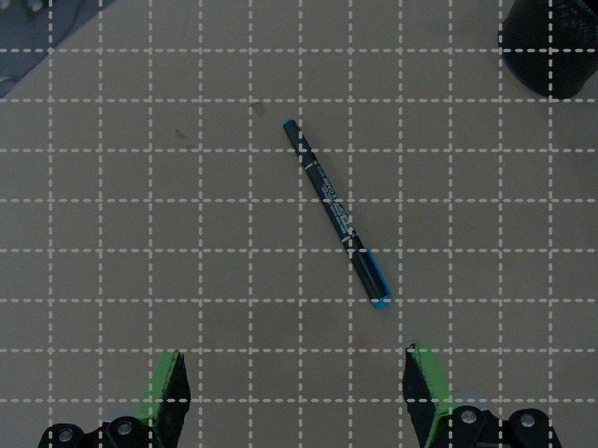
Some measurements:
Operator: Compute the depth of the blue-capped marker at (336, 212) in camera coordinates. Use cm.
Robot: About 24.3cm
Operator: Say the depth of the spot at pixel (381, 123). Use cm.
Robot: About 25.9cm
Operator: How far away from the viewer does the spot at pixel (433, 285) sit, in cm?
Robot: About 23.8cm
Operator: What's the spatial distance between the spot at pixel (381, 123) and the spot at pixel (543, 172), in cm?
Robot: About 11.9cm
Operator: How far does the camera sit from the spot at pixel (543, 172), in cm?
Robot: About 24.2cm
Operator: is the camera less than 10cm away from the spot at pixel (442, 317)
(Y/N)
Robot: N
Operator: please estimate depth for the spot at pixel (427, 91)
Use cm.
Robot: About 25.9cm
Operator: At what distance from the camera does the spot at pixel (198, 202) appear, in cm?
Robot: About 26.3cm
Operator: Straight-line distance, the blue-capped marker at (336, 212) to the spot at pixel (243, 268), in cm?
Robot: About 6.8cm
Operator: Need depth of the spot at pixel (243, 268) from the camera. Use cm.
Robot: About 25.3cm
